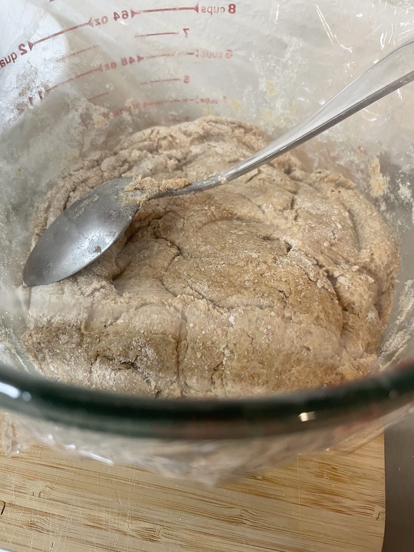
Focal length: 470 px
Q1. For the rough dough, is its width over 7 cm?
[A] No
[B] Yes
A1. [B] Yes

